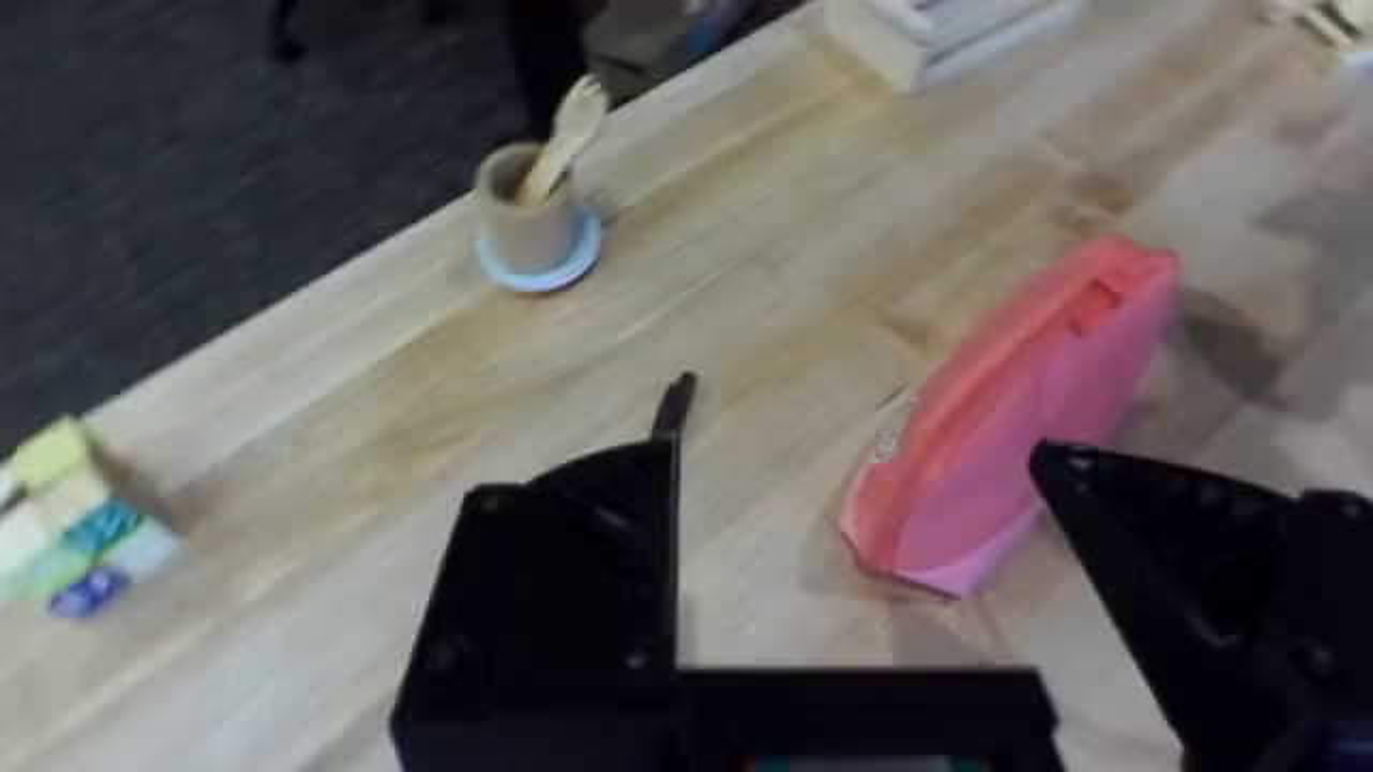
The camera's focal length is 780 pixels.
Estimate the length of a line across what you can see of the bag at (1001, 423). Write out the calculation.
Actual span ~ 22.4 cm
Edge pixels: (875, 573), (1151, 247)
Apparent span = sqrt((1151 - 875)**2 + (573 - 247)**2) = 427 px
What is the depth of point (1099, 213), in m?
0.530
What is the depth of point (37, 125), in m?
1.956
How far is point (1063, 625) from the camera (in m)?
0.397
